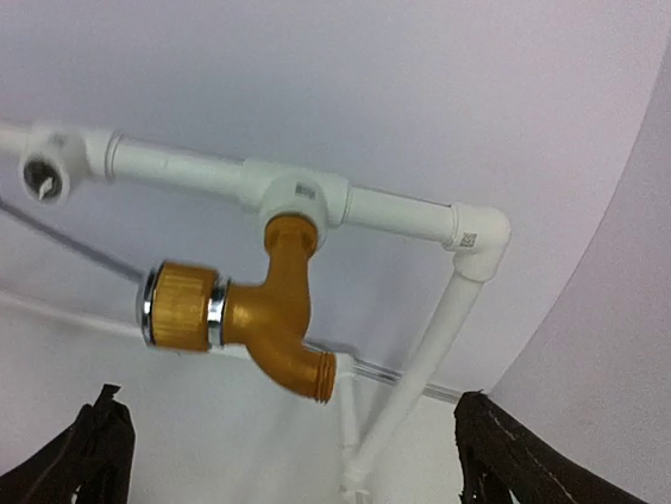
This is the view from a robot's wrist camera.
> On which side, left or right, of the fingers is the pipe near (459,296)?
right
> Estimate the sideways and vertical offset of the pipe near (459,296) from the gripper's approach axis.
11.2 cm to the right, 7.4 cm down
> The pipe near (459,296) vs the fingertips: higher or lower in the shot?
higher
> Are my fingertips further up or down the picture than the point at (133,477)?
up
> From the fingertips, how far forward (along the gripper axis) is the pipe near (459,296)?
about 14.7 cm
